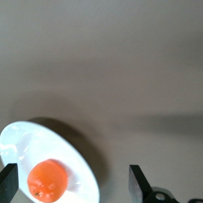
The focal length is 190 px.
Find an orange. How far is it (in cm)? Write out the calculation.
Position in the image: (48, 180)
Opposite edges: (34, 167), (62, 194)
Size in pixels = sqrt((62 - 34)^2 + (194 - 167)^2) = 39 px
Actual size ≈ 7.1 cm
Distance from the camera = focal length * actual size / size in pixels = 190 * 7.1 / 39 = 34.6 cm
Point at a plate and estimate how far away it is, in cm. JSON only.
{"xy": [23, 138], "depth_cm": 35.8}
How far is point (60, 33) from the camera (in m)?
0.251
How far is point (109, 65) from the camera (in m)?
0.238
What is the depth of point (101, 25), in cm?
22.2
